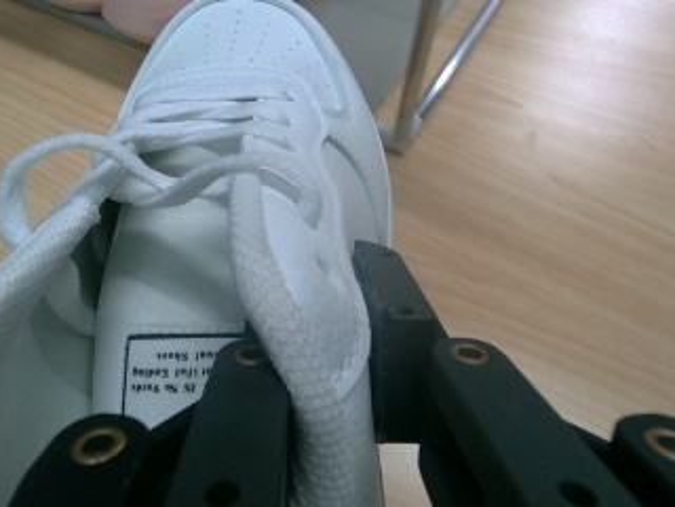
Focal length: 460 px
Along the viewing direction, how far away is pixel (252,108)? No need to be exact. -> 119 millimeters
Along the viewing direction, how far away is pixel (475,368)? No need to be exact. -> 71 millimeters
Along the viewing direction, how far away is pixel (17,406)? No need to be exact. -> 77 millimeters
Along the viewing direction, how far away is pixel (448,360)? No need to be exact. -> 72 millimeters
Along the viewing direction, how far away is pixel (178,436)? No need to be exact. -> 63 millimeters
Along the viewing direction, how far away is pixel (389,484)? No need to be exact. -> 201 millimeters
